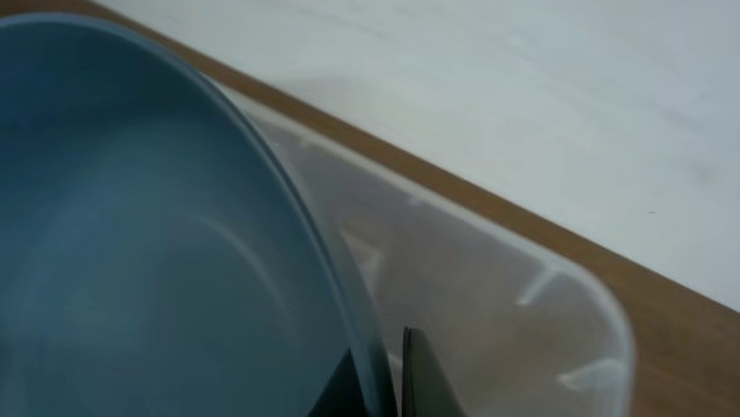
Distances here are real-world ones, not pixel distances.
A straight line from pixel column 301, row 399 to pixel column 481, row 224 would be 0.240 meters long.
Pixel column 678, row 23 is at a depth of 0.220 meters.
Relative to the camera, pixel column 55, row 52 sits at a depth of 0.135 meters.
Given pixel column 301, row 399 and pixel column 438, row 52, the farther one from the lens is pixel column 438, row 52.
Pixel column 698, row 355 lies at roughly 0.297 meters from the camera.
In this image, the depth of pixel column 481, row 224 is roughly 0.340 meters.
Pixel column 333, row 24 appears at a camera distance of 0.322 meters.
